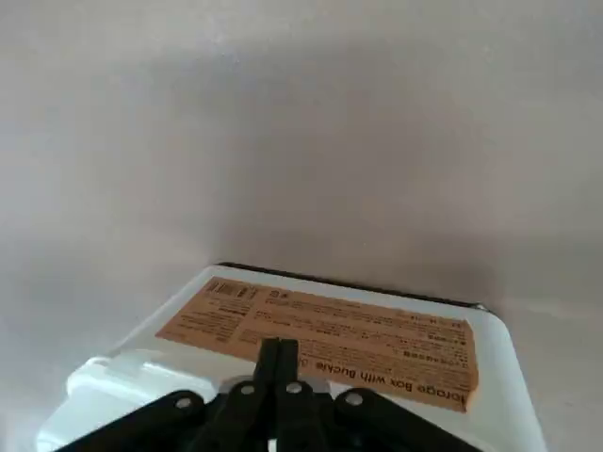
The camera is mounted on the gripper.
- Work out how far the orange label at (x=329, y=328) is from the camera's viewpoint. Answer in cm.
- 19.1 centimeters
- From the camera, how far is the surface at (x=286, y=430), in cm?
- 8.2 centimeters
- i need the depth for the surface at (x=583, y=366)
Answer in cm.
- 21.0 centimeters
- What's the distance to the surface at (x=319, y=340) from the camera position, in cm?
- 18.2 centimeters
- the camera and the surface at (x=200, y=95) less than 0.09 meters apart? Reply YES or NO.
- NO
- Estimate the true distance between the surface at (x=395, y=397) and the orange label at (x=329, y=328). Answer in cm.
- 5.1 centimeters
